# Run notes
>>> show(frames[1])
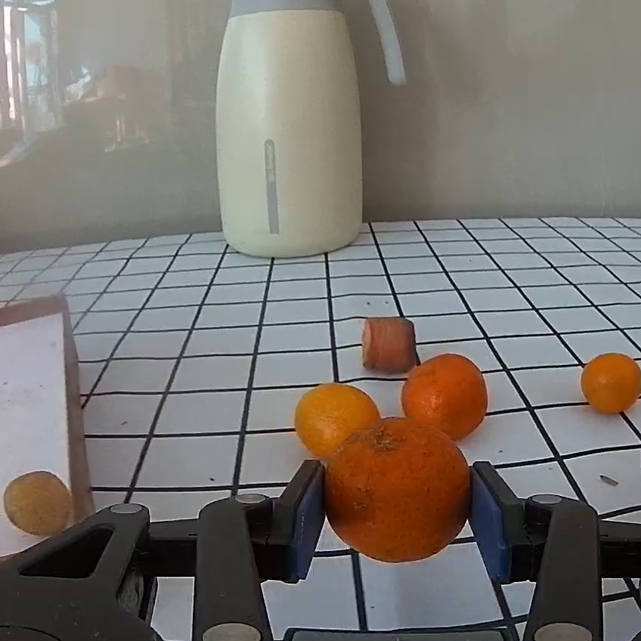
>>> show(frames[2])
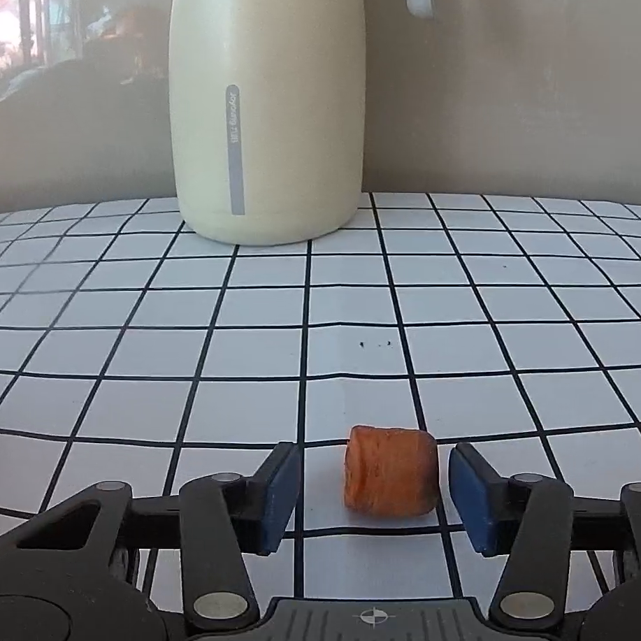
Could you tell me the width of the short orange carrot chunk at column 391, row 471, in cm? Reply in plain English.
It measures about 2.8 cm.
